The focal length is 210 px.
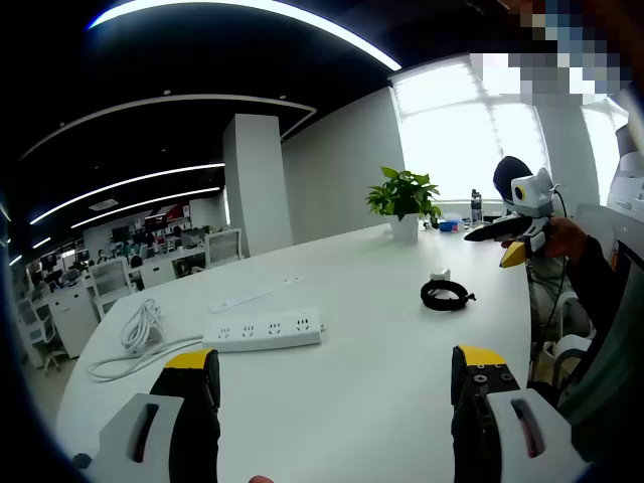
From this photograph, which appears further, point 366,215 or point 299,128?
point 299,128

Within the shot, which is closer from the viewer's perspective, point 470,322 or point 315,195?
point 470,322

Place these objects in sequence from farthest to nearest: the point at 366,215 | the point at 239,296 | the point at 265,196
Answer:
the point at 265,196 → the point at 366,215 → the point at 239,296

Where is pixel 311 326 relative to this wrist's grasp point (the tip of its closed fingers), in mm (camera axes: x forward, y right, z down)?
(180, -28, 59)

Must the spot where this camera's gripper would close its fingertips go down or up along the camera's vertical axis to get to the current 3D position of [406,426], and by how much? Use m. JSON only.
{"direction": "down", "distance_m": 0.111}

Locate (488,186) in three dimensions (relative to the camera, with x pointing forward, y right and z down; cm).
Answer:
(170.3, 163.4, -69.3)

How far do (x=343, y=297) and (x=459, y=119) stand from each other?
244.2 centimetres

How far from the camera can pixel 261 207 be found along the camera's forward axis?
341.0 cm

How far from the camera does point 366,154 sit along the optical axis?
2754 mm

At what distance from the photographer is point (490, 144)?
5.058 ft

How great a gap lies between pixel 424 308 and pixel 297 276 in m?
0.419

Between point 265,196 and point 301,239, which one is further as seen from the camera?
point 301,239

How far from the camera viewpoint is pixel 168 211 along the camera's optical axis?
14.445 feet

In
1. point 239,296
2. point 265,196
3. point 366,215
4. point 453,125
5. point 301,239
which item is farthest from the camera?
point 301,239

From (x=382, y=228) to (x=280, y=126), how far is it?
3.685 meters

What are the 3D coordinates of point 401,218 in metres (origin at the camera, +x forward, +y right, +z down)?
(0.893, 0.307, -0.150)

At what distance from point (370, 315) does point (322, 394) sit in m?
0.190

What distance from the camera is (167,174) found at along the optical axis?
4116 millimetres

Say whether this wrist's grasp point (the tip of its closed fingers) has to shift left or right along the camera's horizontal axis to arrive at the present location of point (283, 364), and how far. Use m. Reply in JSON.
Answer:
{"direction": "left", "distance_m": 0.065}

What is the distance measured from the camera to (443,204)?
2069mm

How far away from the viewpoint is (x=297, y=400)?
19.5 centimetres

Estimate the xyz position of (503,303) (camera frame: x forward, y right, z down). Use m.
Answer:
(0.292, 0.319, 0.093)

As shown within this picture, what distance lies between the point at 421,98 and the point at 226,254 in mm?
2985

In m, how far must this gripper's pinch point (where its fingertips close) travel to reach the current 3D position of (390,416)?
0.130

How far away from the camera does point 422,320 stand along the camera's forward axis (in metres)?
0.318

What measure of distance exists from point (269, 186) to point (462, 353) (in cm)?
378.2

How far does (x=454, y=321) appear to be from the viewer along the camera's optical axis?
29.1 centimetres
